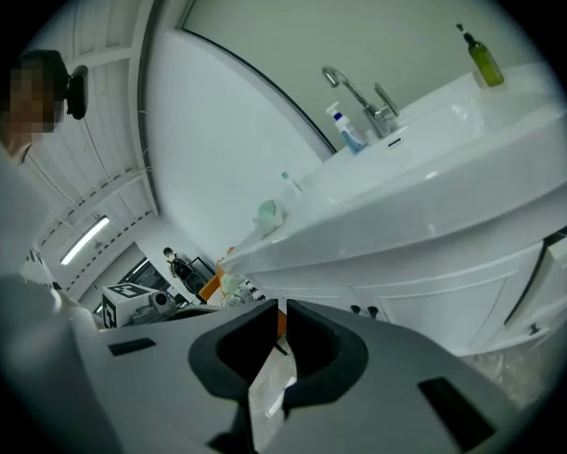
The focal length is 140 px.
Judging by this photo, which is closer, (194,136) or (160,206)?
(194,136)

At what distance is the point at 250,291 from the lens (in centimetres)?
74.5

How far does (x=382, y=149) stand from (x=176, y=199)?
226.1 cm

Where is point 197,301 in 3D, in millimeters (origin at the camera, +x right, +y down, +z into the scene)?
(-2021, 1728, 2716)

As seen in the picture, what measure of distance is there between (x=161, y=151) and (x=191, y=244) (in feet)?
7.709

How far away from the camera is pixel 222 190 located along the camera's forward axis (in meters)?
1.009

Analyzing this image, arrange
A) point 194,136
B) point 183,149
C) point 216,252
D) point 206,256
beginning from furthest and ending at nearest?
point 206,256, point 216,252, point 183,149, point 194,136

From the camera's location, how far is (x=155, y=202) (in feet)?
8.297

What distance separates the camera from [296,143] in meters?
0.546

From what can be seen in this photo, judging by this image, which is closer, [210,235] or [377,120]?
[377,120]

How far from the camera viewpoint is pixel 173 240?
293.5 cm

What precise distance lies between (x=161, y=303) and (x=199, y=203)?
1438 mm

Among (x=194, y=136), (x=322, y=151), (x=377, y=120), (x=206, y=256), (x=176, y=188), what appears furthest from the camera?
(x=206, y=256)

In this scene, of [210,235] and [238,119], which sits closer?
[238,119]

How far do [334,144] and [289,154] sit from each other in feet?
0.809

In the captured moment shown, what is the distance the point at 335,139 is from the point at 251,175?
49.2 centimetres

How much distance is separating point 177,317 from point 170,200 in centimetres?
249.8

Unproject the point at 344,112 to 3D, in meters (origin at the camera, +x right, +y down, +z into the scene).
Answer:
(0.187, -0.351, 0.341)

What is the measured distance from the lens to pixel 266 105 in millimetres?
494

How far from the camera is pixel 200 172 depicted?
101.1cm

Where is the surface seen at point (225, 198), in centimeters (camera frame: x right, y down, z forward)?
(-45.1, -22.8, 104.0)

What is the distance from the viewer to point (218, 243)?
5.716 ft

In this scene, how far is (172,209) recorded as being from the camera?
6.951 ft
